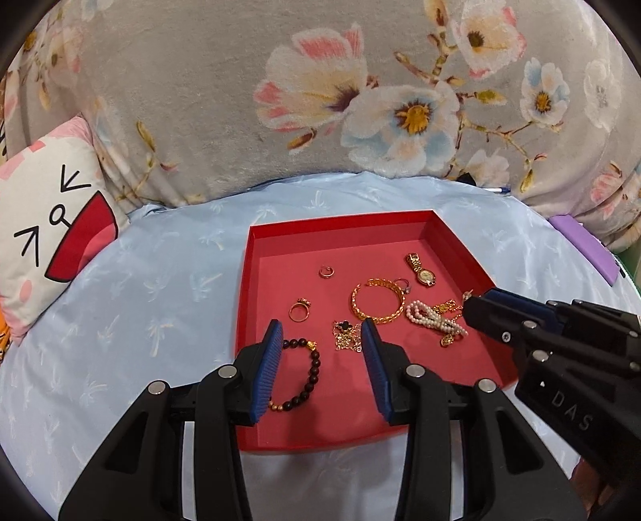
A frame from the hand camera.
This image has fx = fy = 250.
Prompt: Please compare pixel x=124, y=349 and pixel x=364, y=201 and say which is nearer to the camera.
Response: pixel x=124, y=349

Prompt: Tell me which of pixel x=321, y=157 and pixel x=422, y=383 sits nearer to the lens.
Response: pixel x=422, y=383

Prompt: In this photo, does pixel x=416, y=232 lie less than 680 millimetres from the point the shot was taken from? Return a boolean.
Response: true

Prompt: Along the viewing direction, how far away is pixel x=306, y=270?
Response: approximately 294 millimetres

